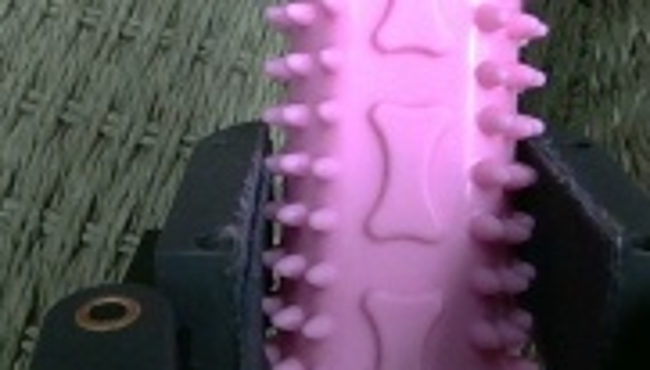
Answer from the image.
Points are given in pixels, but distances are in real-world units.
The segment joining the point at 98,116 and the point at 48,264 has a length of 40 mm.
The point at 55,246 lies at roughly 200 mm from the camera.
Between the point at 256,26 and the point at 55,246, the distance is 77 mm.
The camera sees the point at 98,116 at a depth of 202 mm.
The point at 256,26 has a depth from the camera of 205 mm.
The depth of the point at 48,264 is 200 mm.
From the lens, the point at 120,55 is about 204 mm away.
